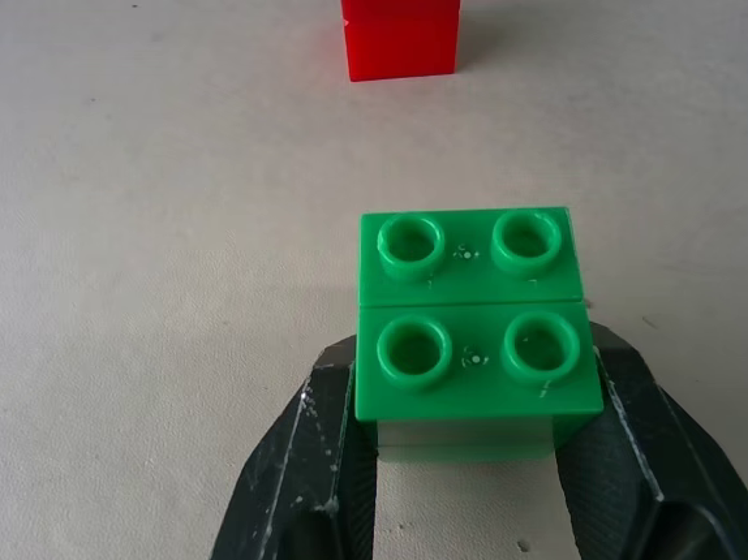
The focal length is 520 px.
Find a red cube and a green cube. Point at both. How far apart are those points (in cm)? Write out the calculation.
Red cube: pixel (400, 37), depth ≈ 13.8 cm
Green cube: pixel (472, 326), depth ≈ 7.3 cm
Difference in the image plane ≈ 7.7 cm
Depth difference = 13.8 - 7.3 = 6.5 cm
Distance = √(difference in the image plane² + depth difference²) = √(7.7² + 6.5²) = 10.1 cm
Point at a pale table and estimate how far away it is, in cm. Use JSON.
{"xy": [166, 222], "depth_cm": 12.0}
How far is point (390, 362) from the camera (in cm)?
6.9
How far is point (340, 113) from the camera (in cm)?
13.2
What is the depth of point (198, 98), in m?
0.135
